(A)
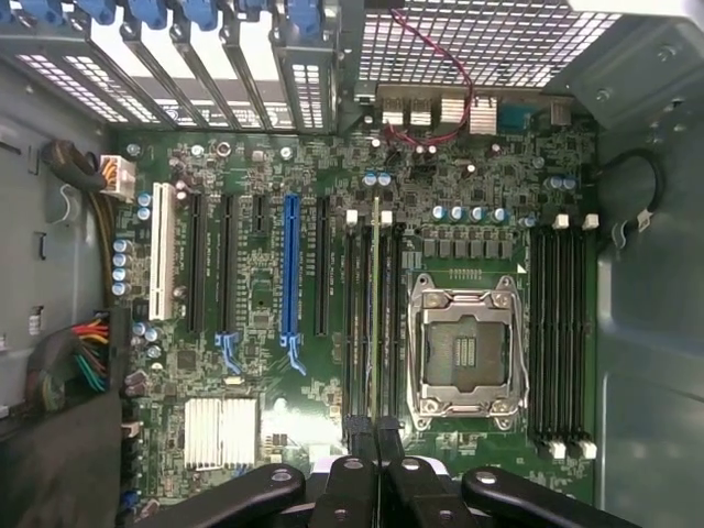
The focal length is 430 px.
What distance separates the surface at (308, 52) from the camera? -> Approximately 182 mm
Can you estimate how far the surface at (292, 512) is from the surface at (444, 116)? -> Approximately 239 mm
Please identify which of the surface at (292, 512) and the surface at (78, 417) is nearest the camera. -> The surface at (292, 512)
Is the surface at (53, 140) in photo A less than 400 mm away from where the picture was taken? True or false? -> True
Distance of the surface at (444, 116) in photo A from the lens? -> Approximately 265 mm
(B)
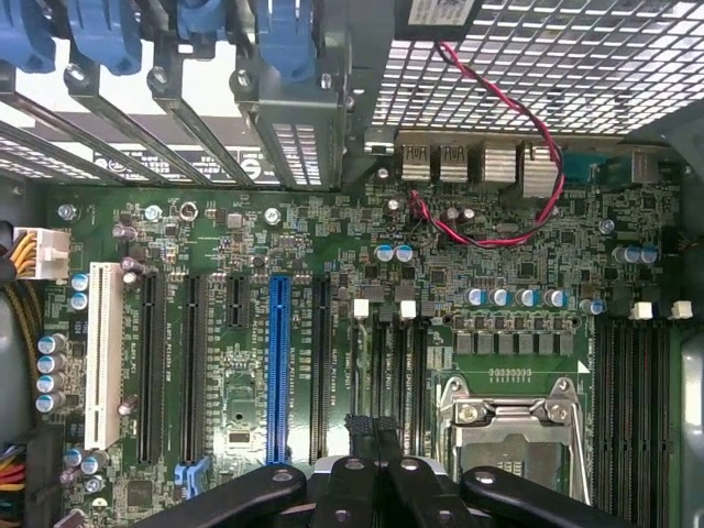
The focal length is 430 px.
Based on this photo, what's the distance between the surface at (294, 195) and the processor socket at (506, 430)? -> Approximately 157 mm
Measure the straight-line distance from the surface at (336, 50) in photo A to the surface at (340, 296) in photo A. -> Approximately 152 mm
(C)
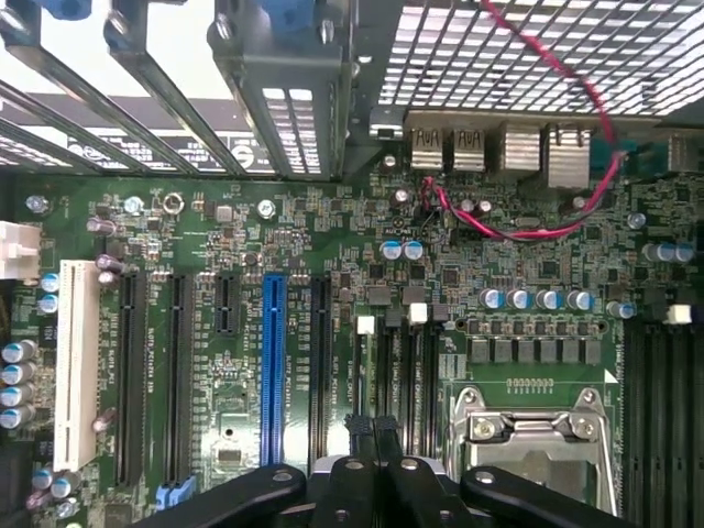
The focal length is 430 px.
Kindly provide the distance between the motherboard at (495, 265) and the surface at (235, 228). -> Approximately 119 mm
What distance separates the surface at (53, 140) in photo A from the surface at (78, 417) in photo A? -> Approximately 147 mm
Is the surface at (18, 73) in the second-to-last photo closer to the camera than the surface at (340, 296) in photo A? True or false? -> True
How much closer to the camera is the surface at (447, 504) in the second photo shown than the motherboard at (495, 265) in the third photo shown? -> 117 mm
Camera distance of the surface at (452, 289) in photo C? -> Approximately 197 mm
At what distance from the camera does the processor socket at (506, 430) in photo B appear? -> Approximately 212 mm
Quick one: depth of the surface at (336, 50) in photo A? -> Approximately 185 mm
